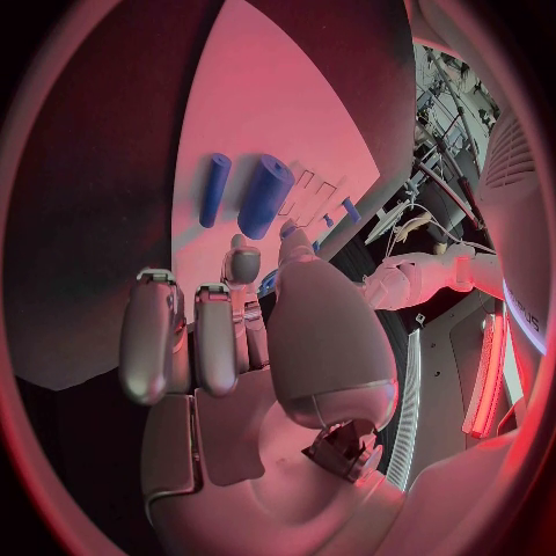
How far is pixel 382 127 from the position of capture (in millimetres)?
161

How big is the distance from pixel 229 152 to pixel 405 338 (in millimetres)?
3315

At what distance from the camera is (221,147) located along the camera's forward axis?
92 millimetres

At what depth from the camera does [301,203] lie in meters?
0.183

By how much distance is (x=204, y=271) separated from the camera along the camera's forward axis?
0.669 ft

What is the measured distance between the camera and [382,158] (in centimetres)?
23.1

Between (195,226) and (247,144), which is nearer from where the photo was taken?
(247,144)

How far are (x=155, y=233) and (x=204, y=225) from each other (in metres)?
0.046

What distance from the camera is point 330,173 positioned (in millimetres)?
189

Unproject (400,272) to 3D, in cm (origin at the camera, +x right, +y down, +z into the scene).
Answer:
(30.7, -0.9, 30.6)

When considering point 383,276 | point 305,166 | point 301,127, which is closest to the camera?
point 301,127

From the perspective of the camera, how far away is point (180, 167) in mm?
84

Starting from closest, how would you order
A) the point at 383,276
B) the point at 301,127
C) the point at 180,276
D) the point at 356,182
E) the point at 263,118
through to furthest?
the point at 263,118 < the point at 301,127 < the point at 180,276 < the point at 356,182 < the point at 383,276

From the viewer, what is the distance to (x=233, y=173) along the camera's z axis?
0.115 meters

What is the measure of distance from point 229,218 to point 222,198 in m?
0.027

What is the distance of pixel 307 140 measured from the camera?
12.7 centimetres

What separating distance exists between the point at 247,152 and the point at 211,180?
0.036 metres

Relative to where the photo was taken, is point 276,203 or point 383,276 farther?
point 383,276

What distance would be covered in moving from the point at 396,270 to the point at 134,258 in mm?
477

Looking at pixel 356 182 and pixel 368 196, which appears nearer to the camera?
pixel 356 182

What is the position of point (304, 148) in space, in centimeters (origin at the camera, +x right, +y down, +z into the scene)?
(3.0, -10.3, 13.4)

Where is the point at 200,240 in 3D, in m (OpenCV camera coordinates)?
(-0.077, -0.032, 0.153)

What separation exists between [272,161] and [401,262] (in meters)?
0.395
